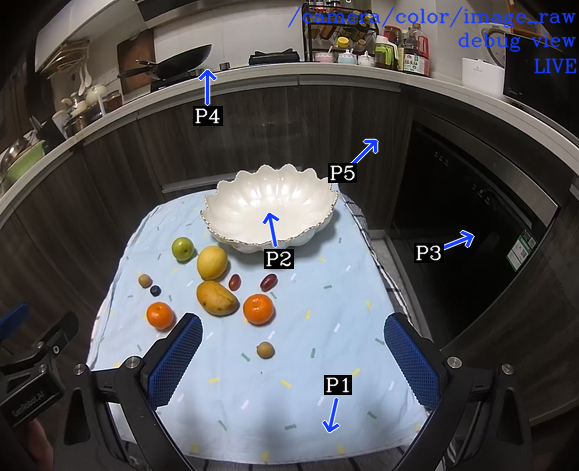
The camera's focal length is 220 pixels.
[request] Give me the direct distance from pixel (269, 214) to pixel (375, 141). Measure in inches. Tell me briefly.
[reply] Roughly 21 inches in a straight line.
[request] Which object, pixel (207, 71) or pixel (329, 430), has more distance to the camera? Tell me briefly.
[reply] Pixel (207, 71), by depth.
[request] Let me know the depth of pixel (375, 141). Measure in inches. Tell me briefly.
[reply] 28 inches.
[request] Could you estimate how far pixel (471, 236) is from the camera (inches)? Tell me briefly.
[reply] Its depth is about 18 inches.
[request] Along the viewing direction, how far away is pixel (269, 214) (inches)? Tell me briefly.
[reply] Looks like 20 inches.
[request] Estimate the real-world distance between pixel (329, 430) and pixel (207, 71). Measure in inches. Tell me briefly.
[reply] roughly 41 inches
